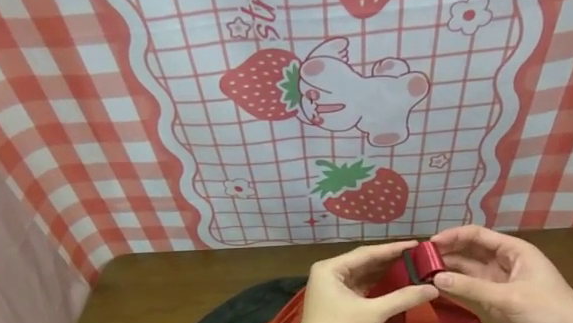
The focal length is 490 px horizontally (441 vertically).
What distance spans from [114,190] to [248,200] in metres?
0.21

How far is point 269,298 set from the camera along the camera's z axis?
2.418 ft

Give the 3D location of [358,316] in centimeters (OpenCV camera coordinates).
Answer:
(6.0, 14.2, 38.8)

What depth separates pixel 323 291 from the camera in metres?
0.41

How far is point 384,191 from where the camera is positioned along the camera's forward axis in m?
0.72

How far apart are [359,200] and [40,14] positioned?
1.614ft

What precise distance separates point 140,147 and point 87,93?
0.348 feet

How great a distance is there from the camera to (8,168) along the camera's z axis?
0.65m

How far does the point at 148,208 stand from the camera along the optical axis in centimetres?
78.2

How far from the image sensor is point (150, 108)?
64.6cm

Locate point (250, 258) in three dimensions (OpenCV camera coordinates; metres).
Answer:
(-0.064, 0.191, 0.844)

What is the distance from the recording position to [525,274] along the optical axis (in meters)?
0.38

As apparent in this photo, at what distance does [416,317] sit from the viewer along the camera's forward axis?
23.08 inches

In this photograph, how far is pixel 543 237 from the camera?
757mm

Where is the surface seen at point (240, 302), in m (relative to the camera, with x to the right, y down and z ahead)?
(-0.069, 0.234, 0.705)

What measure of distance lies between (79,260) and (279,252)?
0.34 metres
